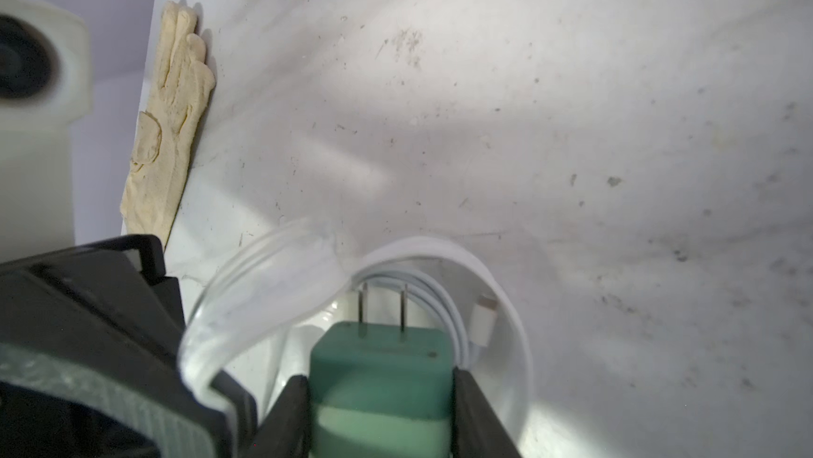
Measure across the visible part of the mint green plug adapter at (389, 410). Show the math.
Physical size ≈ 3.7 cm
Edge pixels: (311, 410), (451, 410)
Apparent size = 451 − 311 = 140 px
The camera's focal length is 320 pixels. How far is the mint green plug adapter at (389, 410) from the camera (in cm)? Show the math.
Distance = focal length × physical size ÷ apparent size = 320 × 3.7 ÷ 140 = 8.5 cm
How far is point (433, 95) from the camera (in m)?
0.136
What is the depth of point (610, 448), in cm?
9.3
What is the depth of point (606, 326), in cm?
9.6
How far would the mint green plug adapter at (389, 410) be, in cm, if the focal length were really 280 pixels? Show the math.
Distance = focal length × physical size ÷ apparent size = 280 × 3.7 ÷ 140 = 7.4 cm
